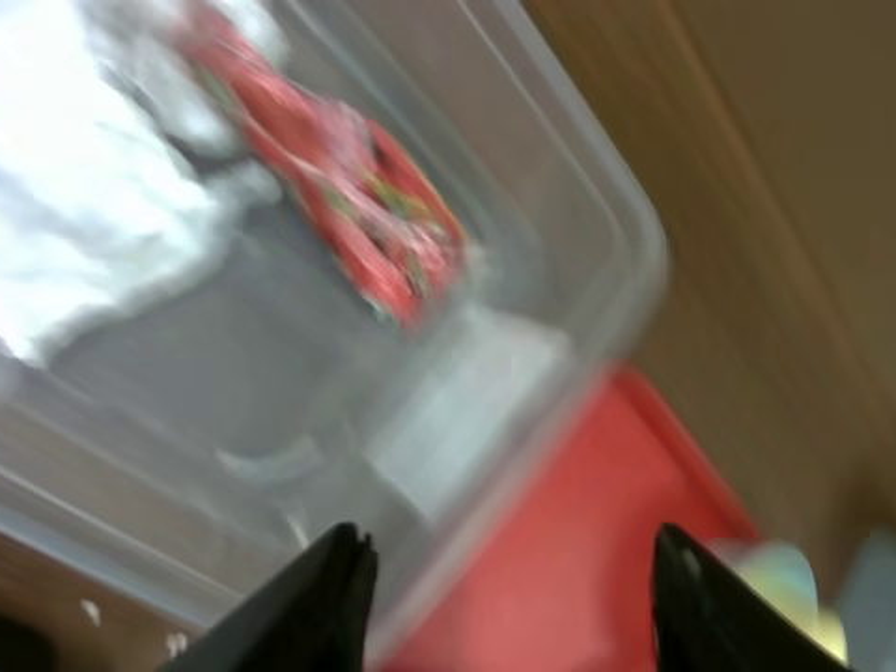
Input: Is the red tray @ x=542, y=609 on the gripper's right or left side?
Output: Right
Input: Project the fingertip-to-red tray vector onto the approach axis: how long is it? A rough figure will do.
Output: 0.17 metres
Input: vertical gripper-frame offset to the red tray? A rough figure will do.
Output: Down: 0.22 metres
